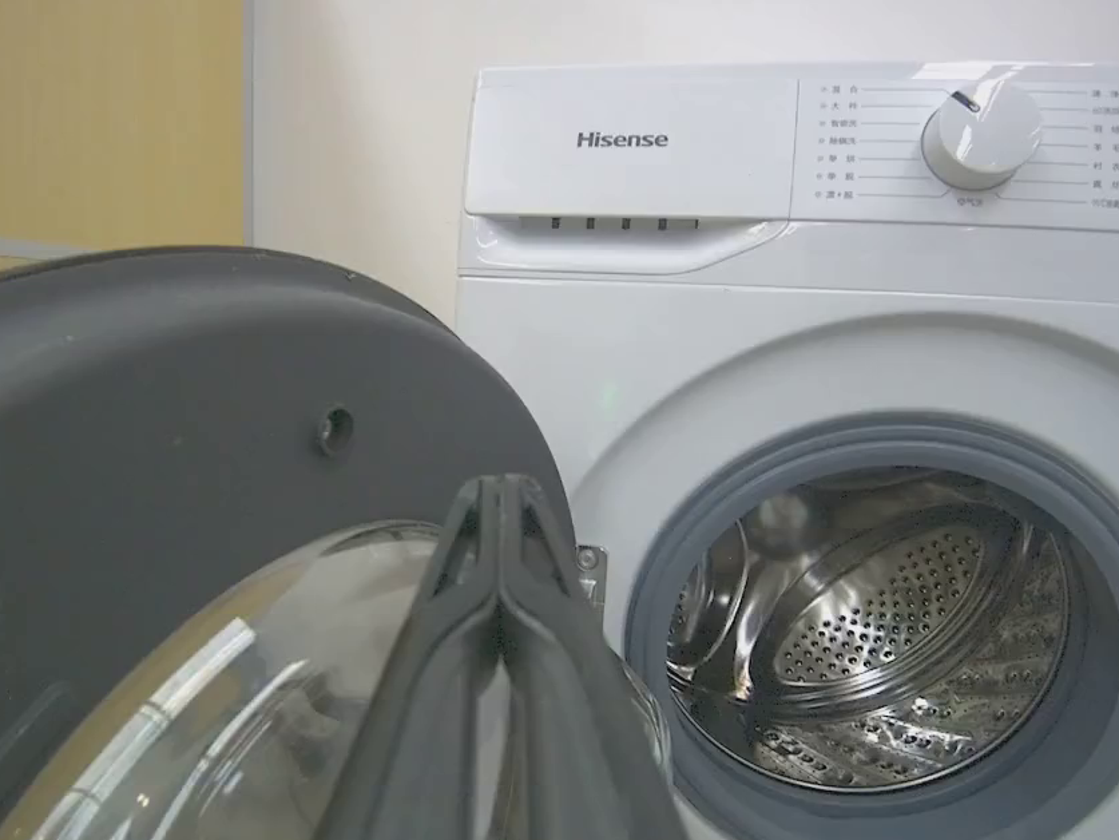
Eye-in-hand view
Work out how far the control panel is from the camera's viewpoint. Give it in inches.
14.8 inches
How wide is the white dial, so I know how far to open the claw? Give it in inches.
2.5 inches
